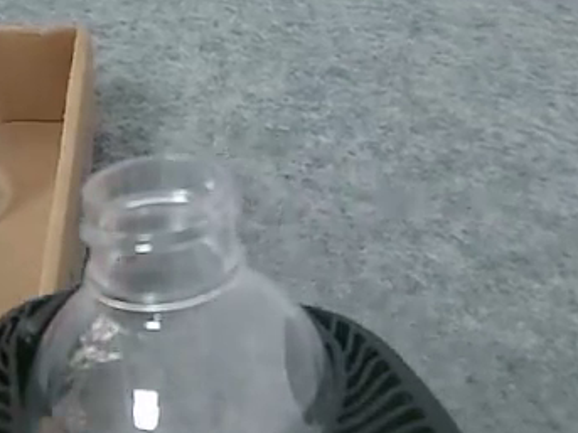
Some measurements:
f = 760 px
the spot at (182, 425) depth - 100 mm
depth reading for the spot at (391, 2) - 370 mm
camera proximity the spot at (462, 265) vs the spot at (285, 37) - The spot at (462, 265)
closest between the spot at (344, 78) and the spot at (427, 243) - The spot at (427, 243)
the spot at (7, 162) distance to camera - 287 mm
est. distance the spot at (427, 243) to the spot at (462, 265) - 14 mm
